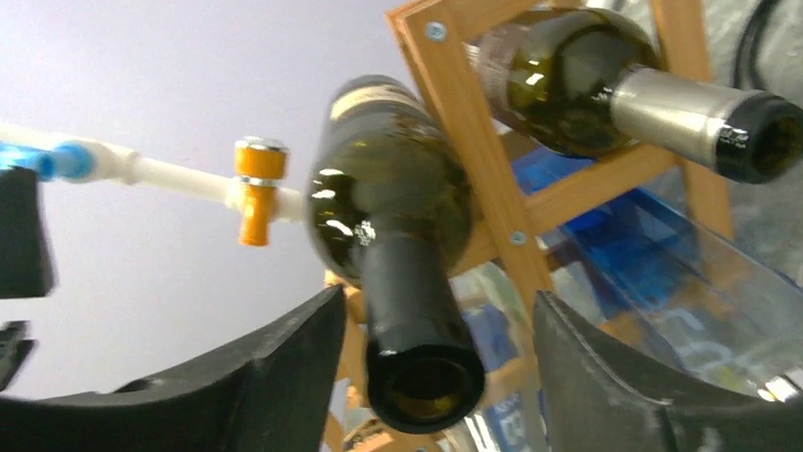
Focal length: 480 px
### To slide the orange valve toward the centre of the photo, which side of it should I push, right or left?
Left

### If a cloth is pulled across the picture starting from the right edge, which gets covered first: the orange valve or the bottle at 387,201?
The bottle

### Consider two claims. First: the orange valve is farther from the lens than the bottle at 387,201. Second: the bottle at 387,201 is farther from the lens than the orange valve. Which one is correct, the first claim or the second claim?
The first claim

